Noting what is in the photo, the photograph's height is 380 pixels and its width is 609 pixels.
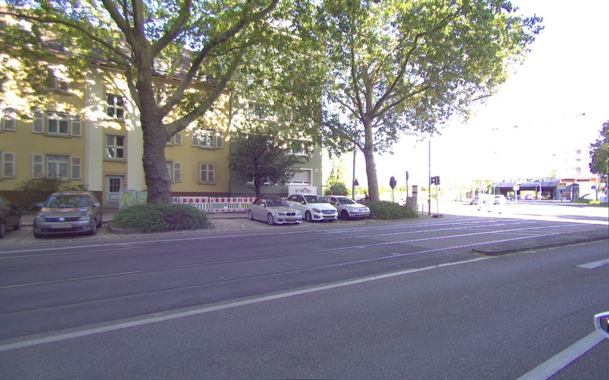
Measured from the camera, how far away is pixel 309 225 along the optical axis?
14.8m

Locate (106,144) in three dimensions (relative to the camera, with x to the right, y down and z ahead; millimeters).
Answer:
(-14789, -3416, 23092)

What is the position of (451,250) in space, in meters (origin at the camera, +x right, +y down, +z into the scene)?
(3.57, 1.40, 7.72)

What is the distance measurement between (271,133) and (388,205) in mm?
13983

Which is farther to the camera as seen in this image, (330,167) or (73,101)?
(330,167)

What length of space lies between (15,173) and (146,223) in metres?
14.9

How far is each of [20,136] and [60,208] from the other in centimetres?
1442

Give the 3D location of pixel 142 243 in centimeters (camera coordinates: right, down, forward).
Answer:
(-452, 137, 859)

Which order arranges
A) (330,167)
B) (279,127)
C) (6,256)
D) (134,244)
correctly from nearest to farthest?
1. (6,256)
2. (134,244)
3. (279,127)
4. (330,167)

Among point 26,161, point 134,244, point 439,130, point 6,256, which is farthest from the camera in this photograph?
point 439,130

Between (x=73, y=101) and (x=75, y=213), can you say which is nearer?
(x=75, y=213)

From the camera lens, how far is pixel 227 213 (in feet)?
65.1

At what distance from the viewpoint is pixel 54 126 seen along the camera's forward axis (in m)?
21.6

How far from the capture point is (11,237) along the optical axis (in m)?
10.6

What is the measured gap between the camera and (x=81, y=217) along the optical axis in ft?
36.6

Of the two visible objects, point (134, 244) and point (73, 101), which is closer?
point (134, 244)

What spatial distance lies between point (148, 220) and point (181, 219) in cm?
126

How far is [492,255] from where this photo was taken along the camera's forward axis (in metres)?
7.34

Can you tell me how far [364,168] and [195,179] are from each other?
1419cm

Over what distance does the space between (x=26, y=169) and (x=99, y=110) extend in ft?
19.2

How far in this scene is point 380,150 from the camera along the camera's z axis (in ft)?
86.4

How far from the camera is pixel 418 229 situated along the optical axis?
12385 millimetres

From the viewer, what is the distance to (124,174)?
23.6m
